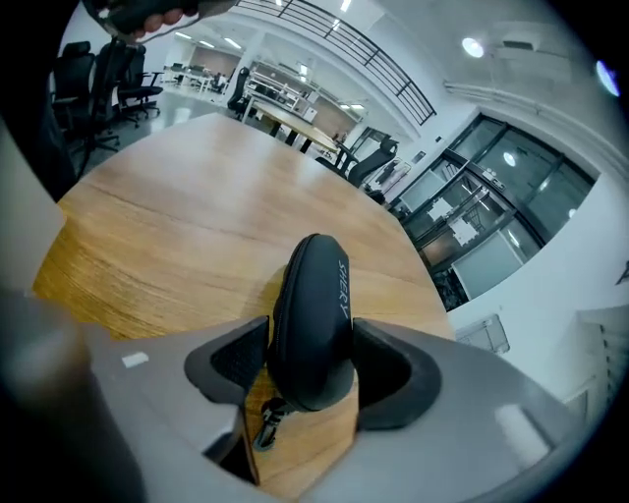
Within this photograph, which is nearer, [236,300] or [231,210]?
[236,300]

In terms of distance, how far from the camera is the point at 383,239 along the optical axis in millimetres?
425

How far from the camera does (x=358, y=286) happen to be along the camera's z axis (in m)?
0.22

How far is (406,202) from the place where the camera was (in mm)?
3807

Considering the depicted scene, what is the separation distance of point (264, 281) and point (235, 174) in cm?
18.9

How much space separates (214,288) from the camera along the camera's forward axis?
112 mm

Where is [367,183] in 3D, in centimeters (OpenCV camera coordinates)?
(194.5, -219.2, 474.6)

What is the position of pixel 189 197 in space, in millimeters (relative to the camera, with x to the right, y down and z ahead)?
(-145, -58, 143)

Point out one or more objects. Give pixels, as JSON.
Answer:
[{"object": "glasses case", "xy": [314, 315]}]

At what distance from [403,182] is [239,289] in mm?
4971

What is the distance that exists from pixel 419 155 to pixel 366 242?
4.96 m

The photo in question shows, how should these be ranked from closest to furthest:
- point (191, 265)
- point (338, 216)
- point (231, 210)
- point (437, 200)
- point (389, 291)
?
point (191, 265)
point (231, 210)
point (389, 291)
point (338, 216)
point (437, 200)

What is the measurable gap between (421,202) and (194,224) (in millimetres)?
4595

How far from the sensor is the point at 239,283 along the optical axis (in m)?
0.13

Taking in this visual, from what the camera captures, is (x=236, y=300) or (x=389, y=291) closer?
(x=236, y=300)

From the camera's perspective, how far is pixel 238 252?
144 mm

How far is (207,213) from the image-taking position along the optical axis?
0.15 metres

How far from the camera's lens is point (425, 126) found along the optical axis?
3174 millimetres
